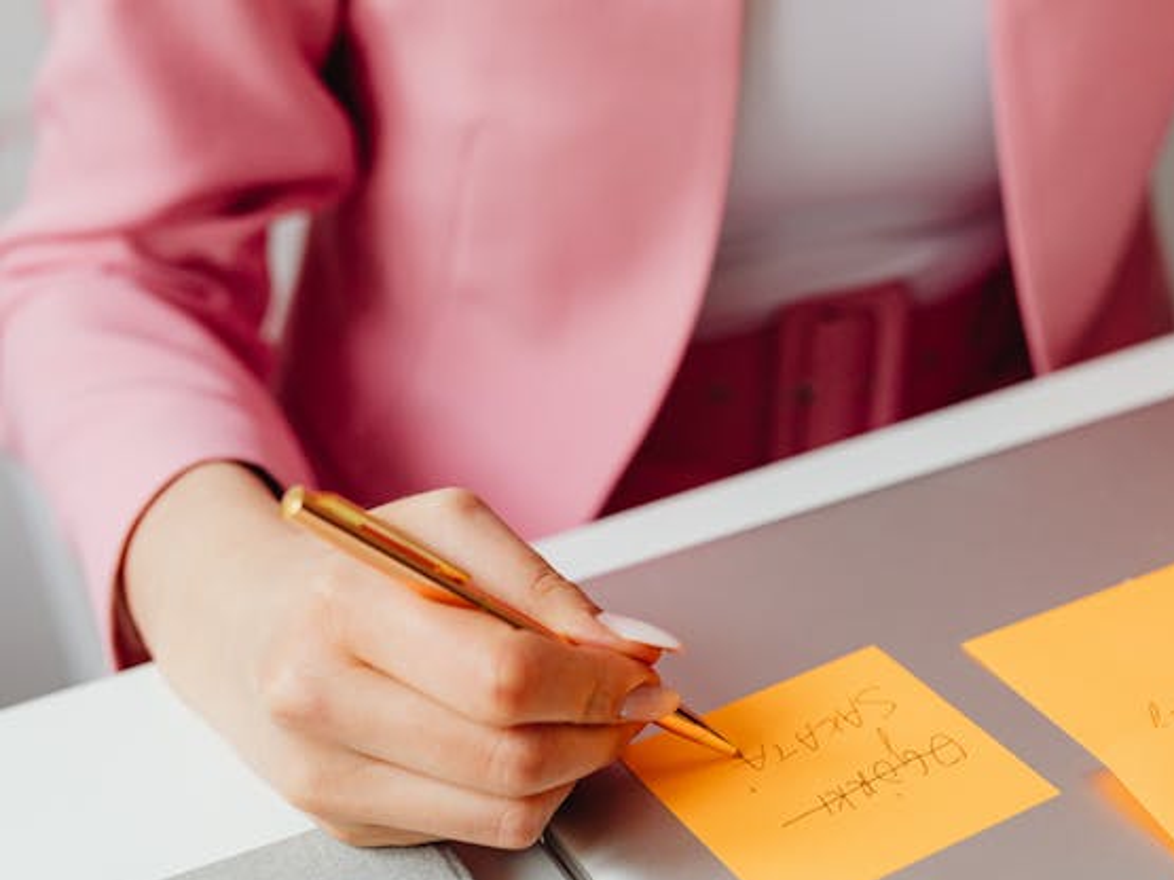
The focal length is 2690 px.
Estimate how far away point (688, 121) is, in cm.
84.7
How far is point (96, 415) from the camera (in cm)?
77.7
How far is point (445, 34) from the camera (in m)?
0.836
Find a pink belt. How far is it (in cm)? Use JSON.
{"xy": [826, 381], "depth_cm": 95.3}
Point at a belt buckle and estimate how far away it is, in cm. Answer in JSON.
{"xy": [838, 367], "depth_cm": 95.2}
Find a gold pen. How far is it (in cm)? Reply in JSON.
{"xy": [438, 578], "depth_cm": 60.5}
